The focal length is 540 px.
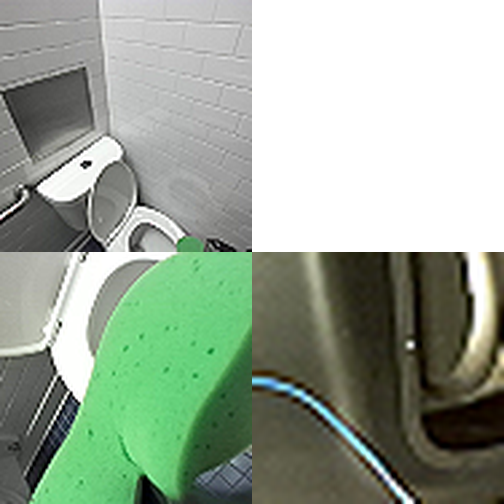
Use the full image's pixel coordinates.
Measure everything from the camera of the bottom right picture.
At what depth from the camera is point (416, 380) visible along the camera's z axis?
0.996ft

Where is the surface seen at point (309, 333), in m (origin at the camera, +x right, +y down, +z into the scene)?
(-0.039, -0.025, 0.304)

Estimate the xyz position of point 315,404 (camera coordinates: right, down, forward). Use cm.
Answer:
(-3.6, 1.5, 30.5)

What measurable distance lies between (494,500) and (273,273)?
0.693ft

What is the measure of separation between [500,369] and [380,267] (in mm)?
80

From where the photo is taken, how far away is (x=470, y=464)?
1.091ft

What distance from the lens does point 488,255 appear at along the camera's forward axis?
0.256m

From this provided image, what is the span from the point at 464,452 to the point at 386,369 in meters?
0.072

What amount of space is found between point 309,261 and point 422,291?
6.5 centimetres

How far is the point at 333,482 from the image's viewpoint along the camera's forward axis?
31.8 cm

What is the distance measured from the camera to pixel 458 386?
290mm

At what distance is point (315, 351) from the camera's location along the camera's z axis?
1.003 feet

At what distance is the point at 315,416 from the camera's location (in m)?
0.309

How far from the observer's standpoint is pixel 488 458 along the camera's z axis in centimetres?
33.8

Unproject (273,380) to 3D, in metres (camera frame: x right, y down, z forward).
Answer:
(-0.059, 0.002, 0.296)

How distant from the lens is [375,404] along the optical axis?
31.7 centimetres
